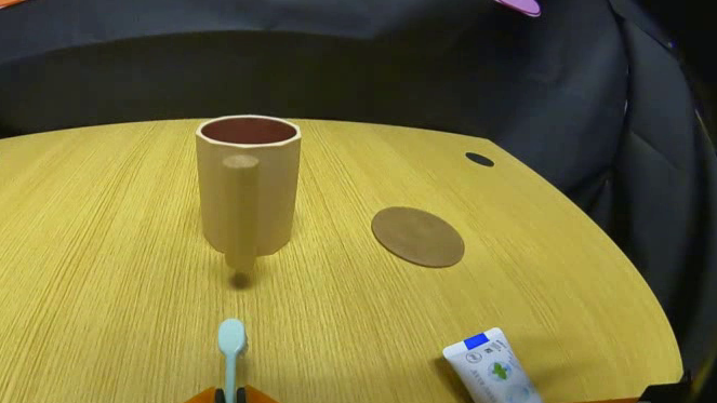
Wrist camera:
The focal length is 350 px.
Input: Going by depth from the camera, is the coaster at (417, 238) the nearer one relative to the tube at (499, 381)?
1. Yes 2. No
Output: 2
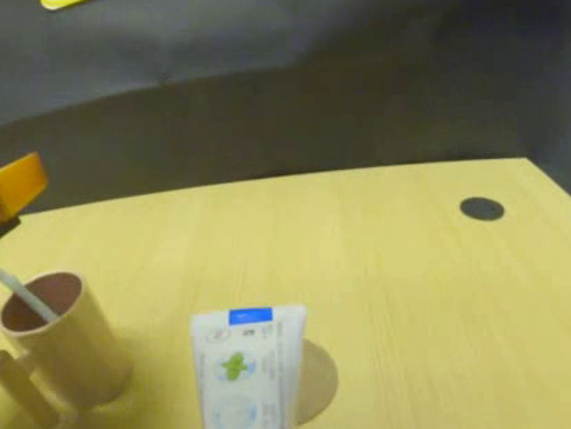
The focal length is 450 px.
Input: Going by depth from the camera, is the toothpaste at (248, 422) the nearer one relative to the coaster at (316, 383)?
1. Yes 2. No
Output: 1
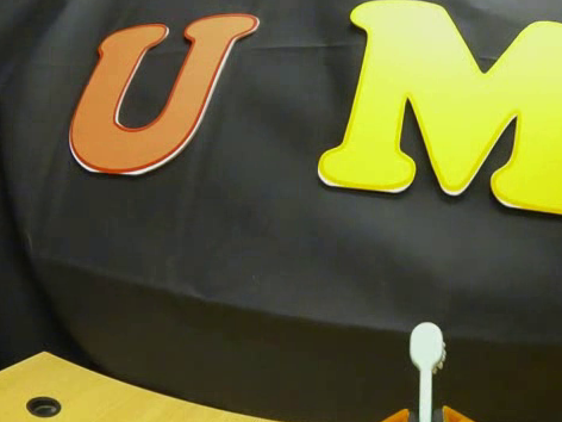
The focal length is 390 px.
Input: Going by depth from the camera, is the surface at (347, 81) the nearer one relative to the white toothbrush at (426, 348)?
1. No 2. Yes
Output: 1
